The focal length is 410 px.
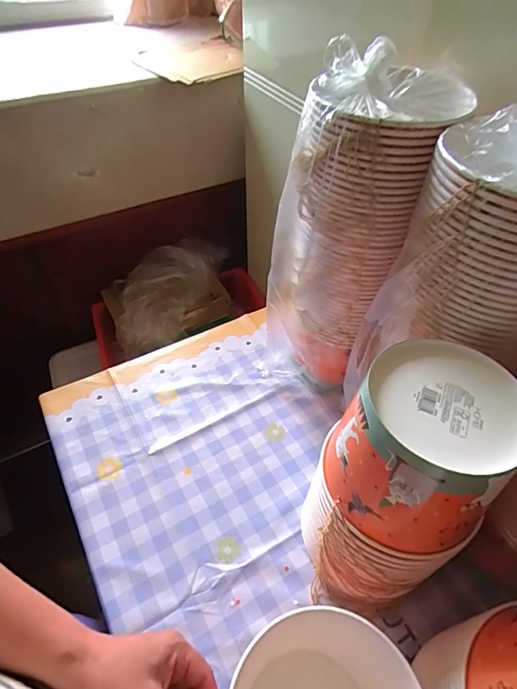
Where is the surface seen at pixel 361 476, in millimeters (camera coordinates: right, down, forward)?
(89, 114, 358)

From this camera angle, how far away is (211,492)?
593mm

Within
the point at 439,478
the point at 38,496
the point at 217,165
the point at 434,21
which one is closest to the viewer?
the point at 439,478

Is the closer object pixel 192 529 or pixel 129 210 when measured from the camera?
pixel 192 529

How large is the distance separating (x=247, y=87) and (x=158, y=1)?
164.4 centimetres

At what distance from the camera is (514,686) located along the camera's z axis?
28.6 cm

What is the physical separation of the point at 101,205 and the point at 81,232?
10.4 centimetres

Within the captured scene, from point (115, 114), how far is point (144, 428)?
72.6 cm

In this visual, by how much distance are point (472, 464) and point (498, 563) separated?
1.065 feet

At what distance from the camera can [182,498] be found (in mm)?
586

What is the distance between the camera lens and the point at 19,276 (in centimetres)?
105.2

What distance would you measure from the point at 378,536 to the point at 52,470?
1.402 m

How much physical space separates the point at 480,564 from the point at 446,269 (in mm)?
399

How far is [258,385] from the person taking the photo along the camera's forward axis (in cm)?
72.8

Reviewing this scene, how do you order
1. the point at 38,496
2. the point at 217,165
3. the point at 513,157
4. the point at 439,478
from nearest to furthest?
the point at 439,478
the point at 513,157
the point at 217,165
the point at 38,496

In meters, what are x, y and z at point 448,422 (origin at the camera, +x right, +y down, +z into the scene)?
(0.153, 0.062, 0.333)

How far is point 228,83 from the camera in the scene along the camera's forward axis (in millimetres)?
1043

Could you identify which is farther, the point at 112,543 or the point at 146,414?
the point at 146,414

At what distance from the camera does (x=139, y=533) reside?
1.806ft

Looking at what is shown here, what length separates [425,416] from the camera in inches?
13.20

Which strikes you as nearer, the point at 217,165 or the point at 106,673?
the point at 106,673

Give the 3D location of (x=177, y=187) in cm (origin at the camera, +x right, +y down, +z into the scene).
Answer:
(-25.4, -49.1, 129.8)

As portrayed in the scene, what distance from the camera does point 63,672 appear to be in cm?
31.7
